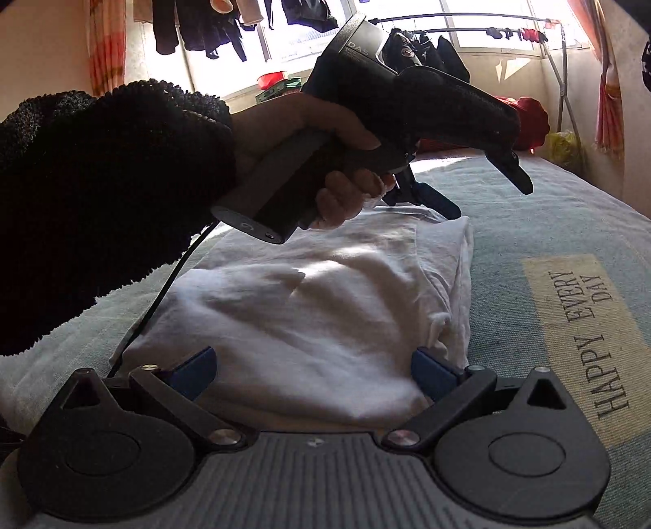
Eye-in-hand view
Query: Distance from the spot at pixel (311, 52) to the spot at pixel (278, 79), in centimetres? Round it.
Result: 68
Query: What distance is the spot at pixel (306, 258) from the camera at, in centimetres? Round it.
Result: 23
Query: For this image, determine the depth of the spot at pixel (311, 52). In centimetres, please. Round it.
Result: 196
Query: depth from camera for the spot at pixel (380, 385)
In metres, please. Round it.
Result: 0.12
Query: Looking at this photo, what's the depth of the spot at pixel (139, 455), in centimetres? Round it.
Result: 4
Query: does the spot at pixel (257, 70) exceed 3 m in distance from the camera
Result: nope
